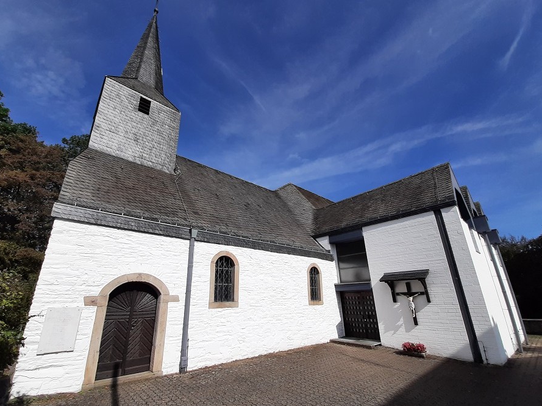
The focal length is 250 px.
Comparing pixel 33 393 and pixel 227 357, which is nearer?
pixel 33 393

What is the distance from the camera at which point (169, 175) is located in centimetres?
1049

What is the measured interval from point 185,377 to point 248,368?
1.89m

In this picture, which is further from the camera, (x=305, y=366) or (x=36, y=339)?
(x=305, y=366)

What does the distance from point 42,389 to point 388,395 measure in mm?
7248

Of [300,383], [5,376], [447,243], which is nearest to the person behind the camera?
[5,376]

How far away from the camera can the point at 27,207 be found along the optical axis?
14.2 m

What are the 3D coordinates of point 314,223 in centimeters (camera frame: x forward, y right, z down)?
(1460, 247, 117)

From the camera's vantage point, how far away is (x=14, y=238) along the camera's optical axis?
1383 cm

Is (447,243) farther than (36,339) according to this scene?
Yes

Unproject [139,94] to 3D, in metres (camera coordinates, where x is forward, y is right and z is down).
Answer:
(10.97, -5.88, -4.83)

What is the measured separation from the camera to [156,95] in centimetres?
1208

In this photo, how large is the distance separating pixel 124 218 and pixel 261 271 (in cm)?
508

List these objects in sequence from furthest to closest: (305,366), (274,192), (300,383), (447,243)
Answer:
(274,192) → (447,243) → (305,366) → (300,383)

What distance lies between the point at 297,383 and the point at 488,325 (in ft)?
21.5

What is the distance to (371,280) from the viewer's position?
11187 millimetres

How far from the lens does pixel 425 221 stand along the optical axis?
10.2 meters

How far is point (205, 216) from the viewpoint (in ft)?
30.1

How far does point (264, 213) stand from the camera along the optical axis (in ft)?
42.2

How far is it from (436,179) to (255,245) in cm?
818

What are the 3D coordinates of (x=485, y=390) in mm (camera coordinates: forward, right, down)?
(6121, 4985, 4387)

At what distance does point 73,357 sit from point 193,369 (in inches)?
118

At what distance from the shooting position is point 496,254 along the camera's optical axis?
15.1 meters
